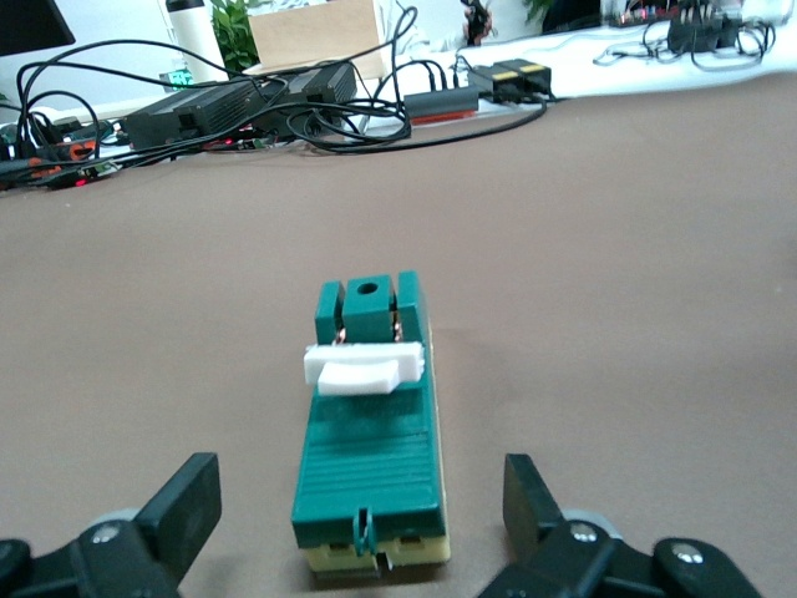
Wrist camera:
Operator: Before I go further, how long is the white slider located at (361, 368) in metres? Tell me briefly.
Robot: It's about 0.039 m long.
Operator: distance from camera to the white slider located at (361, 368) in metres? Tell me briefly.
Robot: Approximately 0.154 m.
